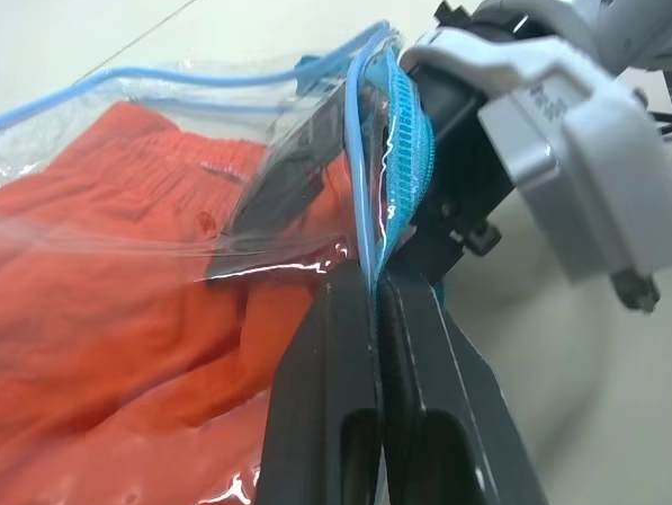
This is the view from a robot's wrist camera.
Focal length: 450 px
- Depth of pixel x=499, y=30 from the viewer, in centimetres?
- about 14.7 centimetres
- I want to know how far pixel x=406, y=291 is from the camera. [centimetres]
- about 7.5 centimetres
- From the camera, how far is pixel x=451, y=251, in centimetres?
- about 15.2 centimetres
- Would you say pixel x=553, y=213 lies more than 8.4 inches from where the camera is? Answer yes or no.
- no
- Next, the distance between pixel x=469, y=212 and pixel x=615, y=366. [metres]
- about 0.105 metres
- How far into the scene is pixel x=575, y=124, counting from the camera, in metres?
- about 0.092 metres
